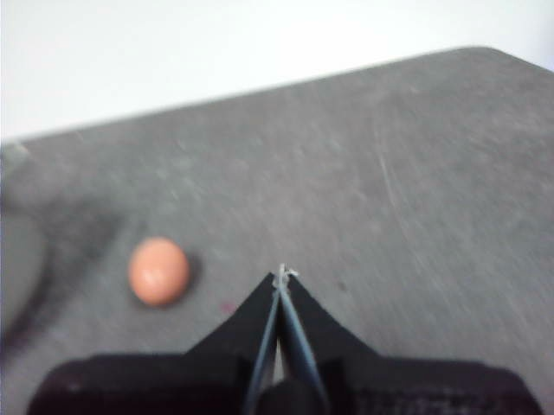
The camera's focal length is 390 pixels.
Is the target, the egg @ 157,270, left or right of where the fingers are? left
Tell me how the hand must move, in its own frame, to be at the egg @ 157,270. Left: 3.7 in, down: 3.1 in, forward: 5.6 in
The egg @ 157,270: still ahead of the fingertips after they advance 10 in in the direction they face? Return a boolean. False
